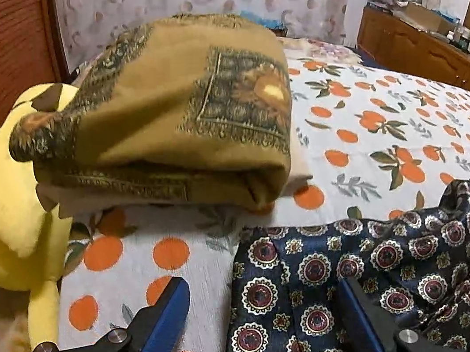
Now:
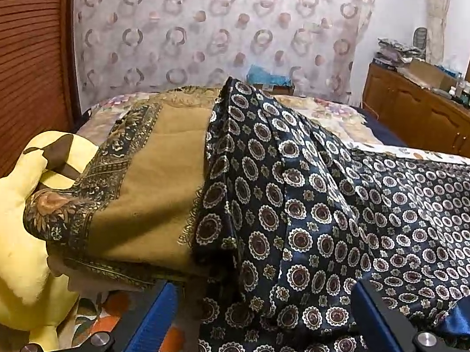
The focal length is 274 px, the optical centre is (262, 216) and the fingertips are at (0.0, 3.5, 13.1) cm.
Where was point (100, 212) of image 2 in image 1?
[90, 114]
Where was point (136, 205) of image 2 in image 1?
[129, 101]
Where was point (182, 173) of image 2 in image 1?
[177, 72]
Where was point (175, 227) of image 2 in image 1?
[172, 119]
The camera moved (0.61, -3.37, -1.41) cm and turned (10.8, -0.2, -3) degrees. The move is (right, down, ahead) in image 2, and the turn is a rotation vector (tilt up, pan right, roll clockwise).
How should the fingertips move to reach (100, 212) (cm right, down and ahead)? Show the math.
Same point in image 1: (90, 114)
Lens distortion: too large to triangulate
Estimated depth ≈ 13.8 cm
Right of the camera ≈ -9.4 cm
Down from the camera ≈ -0.2 cm
Offset = (right, down, depth) - fingertips = (-9.4, -0.2, 13.8) - (0.0, 3.5, 13.1) = (-9.4, -3.7, 0.7) cm
If I closed now, would that point be between the fingertips? no
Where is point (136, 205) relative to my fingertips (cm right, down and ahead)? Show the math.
Same point in image 1: (129, 101)
Lens distortion: too large to triangulate
Estimated depth ≈ 15.0 cm
Right of the camera ≈ -7.5 cm
Down from the camera ≈ -0.7 cm
Offset = (right, down, depth) - fingertips = (-7.5, -0.7, 15.0) - (0.0, 3.5, 13.1) = (-7.5, -4.2, 1.9) cm
If I closed now, would that point be between the fingertips? no
